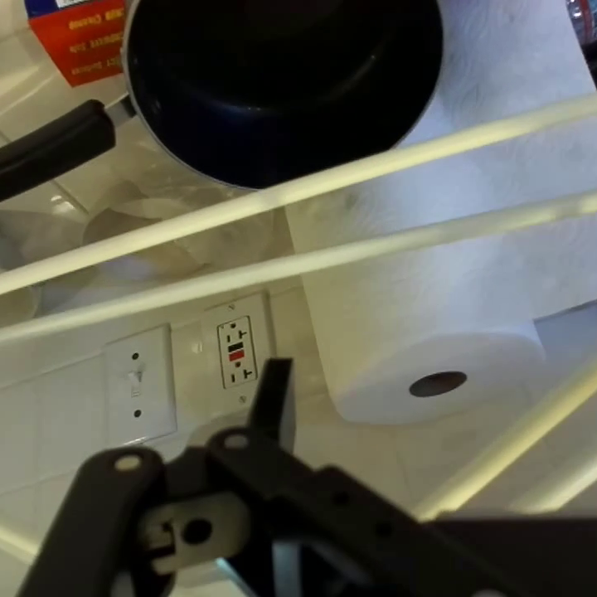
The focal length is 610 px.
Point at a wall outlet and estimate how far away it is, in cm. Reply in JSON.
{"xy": [238, 332], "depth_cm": 58.6}
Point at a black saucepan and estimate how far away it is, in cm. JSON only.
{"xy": [282, 85], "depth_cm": 47.0}
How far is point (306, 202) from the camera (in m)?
0.458
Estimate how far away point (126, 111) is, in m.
0.362
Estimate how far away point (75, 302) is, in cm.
66.2
